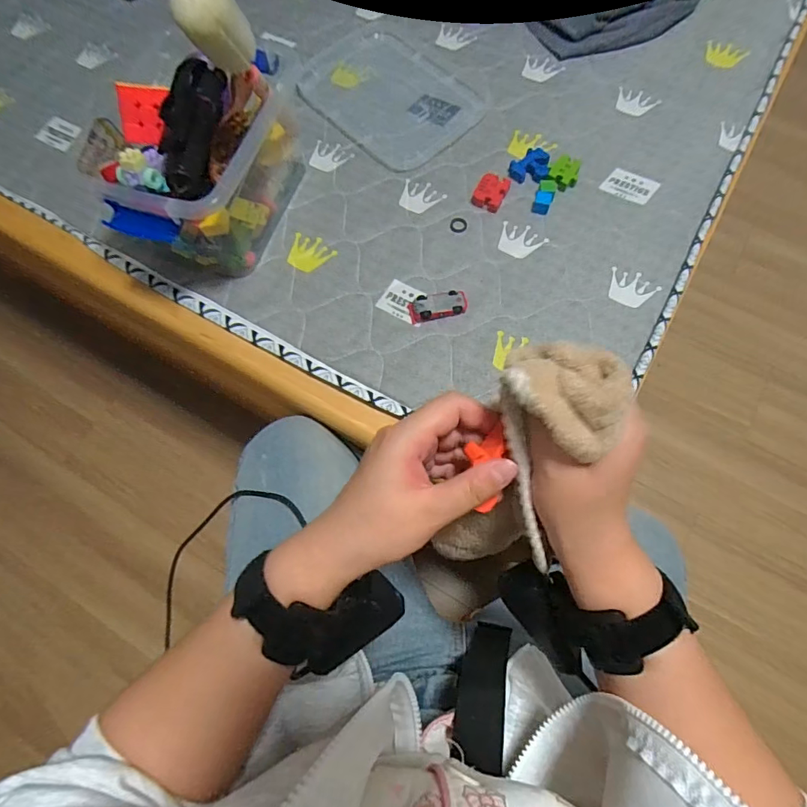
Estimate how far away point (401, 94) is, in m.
0.73
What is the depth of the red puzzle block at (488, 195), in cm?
66.5
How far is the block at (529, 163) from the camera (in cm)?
67.5
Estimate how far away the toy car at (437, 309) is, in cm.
60.5
